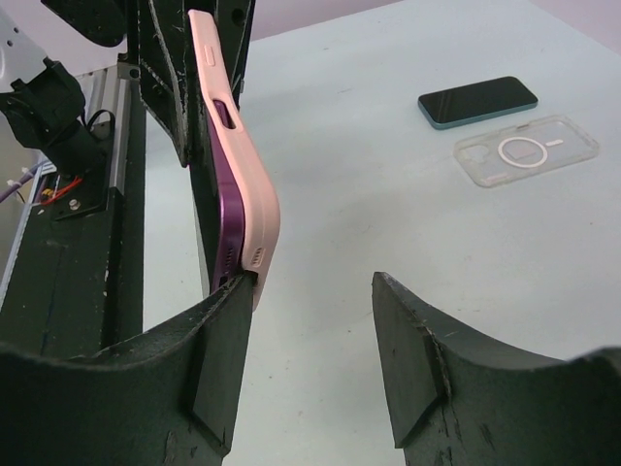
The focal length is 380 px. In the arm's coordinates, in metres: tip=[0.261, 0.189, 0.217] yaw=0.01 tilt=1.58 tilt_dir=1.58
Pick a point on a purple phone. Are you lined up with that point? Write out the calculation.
Purple phone: at (224, 228)
Spot straight below the gripper: (341, 414)
Gap right in the picture: about -0.024 m
Gap up in the picture: about -0.004 m
Picture right, in the arm's axes = (cos(yaw), sin(yaw)) = (cos(0.01), sin(0.01)) = (1.000, 0.010)
Picture up, in the arm's axes = (-sin(yaw), cos(yaw)) = (-0.010, 1.000)
Move = gap right * picture right + gap up * picture up = -0.024 * (1.000, 0.010) + (-0.004) * (-0.010, 1.000) = (-0.024, -0.004) m
Goal = tip + move = (0.261, 0.189) + (-0.024, -0.004) = (0.237, 0.185) m
Length of the move = sqrt((-0.024)^2 + (-0.004)^2) = 0.024 m
Lined up (within 0.02 m)? 0.024 >= 0.02, so no
